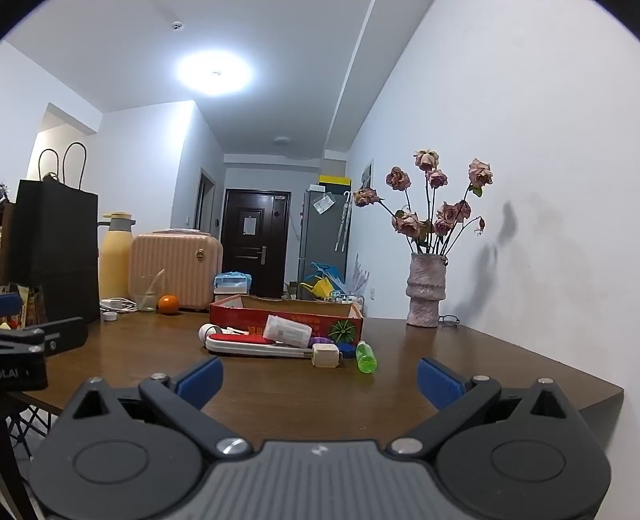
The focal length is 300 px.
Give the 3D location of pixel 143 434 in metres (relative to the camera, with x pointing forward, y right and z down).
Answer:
(0.052, -0.040, 0.033)

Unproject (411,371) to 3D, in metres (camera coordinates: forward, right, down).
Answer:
(0.502, 0.160, 0.148)

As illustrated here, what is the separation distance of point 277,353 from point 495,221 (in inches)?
31.92

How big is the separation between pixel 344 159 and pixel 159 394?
14.358ft

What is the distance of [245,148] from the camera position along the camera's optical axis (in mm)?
4424

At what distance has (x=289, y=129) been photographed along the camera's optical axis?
3655mm

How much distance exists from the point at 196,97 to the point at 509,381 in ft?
12.108

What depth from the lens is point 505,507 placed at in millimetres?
33

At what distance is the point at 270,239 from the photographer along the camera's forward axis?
16.889 ft

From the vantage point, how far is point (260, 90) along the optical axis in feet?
8.650

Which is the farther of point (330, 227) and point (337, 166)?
point (337, 166)

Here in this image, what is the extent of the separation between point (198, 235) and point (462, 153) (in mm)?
1058

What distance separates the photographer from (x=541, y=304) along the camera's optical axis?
63.0cm

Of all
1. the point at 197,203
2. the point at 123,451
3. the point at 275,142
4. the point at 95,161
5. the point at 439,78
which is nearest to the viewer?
the point at 123,451

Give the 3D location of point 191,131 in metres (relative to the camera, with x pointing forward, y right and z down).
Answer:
(2.890, -1.526, -1.846)

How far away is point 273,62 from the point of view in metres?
2.115

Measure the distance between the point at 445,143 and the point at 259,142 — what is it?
368.4 cm

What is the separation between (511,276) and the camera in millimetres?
769

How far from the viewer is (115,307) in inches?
28.03

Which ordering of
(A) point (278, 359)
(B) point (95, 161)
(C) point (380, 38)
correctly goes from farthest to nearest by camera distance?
(B) point (95, 161), (C) point (380, 38), (A) point (278, 359)

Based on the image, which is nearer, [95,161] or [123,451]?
[123,451]

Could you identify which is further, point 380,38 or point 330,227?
point 330,227

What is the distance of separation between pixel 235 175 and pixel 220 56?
304.8cm
